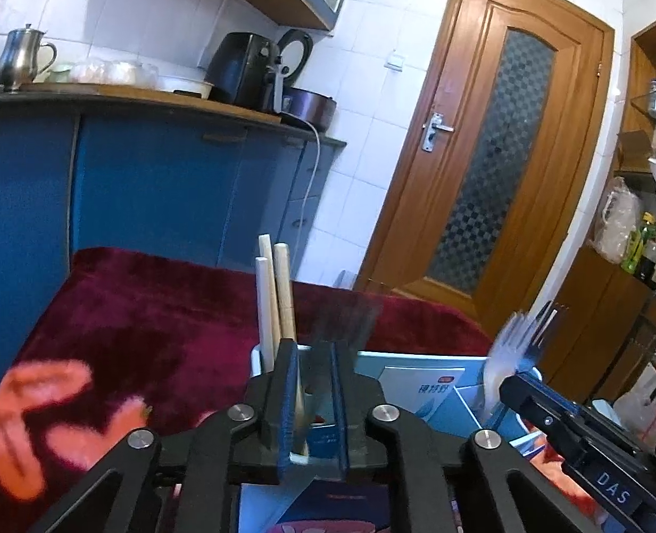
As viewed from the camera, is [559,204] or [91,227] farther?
[559,204]

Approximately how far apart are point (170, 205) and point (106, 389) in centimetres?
49.6

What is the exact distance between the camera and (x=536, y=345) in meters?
0.188

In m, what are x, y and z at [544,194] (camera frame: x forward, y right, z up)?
(1.227, 0.982, 0.319)

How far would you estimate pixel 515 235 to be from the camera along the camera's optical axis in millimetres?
1323

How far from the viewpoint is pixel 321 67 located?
1370 millimetres

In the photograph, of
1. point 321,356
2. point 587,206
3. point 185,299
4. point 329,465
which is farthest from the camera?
point 587,206

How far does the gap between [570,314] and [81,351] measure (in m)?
1.462

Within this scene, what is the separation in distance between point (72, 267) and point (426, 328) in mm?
479

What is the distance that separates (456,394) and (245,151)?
2.522 feet

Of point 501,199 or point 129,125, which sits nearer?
point 129,125

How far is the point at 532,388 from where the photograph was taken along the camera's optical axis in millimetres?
155

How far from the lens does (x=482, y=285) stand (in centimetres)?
143.2

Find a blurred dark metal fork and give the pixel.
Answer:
[344,319]

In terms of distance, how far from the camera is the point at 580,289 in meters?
1.037

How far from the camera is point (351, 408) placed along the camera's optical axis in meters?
0.080

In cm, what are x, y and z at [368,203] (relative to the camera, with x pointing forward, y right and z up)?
(150.5, 18.9, 29.3)

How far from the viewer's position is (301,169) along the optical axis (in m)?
1.171
